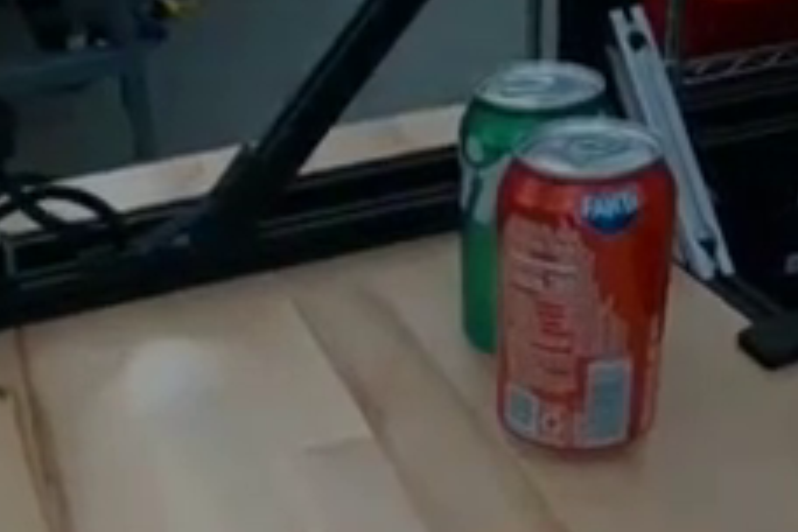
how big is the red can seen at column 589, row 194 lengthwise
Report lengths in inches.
5.0 inches

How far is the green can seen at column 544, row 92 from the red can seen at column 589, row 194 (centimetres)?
8.1 centimetres

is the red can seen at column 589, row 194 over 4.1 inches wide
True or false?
false

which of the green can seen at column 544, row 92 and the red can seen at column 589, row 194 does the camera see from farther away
the green can

